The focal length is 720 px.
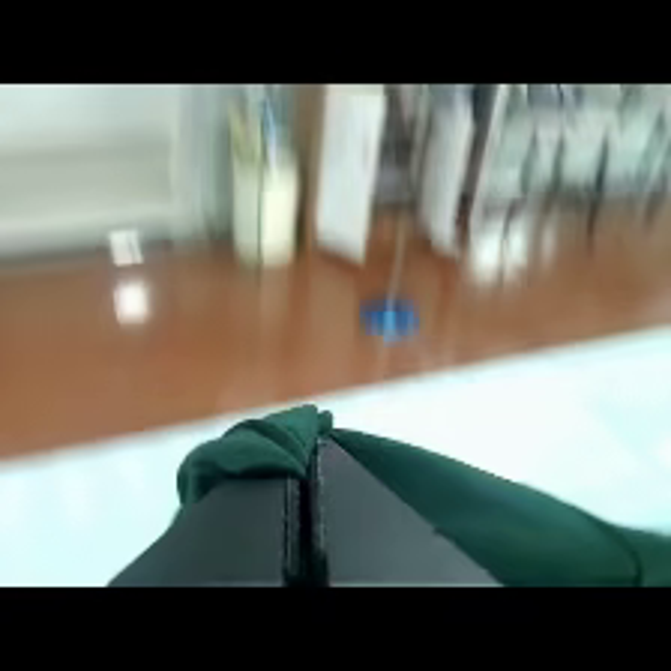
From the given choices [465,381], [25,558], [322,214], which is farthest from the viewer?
[322,214]

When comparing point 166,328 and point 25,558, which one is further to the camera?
point 166,328

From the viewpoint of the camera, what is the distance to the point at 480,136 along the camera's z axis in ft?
5.05

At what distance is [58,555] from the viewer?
33.09 inches

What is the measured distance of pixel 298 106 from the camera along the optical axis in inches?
53.41

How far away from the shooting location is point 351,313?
4.344 ft

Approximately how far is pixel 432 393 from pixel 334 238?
1.602 ft

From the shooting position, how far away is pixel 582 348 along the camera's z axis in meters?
1.28

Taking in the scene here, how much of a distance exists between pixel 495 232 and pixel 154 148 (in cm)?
76.8

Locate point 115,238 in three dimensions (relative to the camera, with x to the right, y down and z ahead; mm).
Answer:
(-410, -227, 1498)

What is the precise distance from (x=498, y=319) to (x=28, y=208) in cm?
93.7

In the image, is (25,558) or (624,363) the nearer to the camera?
(25,558)

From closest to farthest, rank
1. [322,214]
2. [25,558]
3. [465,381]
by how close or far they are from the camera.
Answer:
1. [25,558]
2. [465,381]
3. [322,214]

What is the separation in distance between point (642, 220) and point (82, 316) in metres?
1.32

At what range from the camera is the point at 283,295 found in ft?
4.45

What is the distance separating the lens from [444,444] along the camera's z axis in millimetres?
1052

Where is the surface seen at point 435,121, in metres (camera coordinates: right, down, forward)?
(0.257, -0.471, 1.498)

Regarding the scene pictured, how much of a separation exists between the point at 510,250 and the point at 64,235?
94.2 centimetres

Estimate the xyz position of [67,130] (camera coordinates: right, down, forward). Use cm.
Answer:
(-46.8, -41.5, 137.4)

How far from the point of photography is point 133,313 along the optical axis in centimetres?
127.0

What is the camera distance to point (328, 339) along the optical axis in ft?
4.10

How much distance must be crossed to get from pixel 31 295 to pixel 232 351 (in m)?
0.39
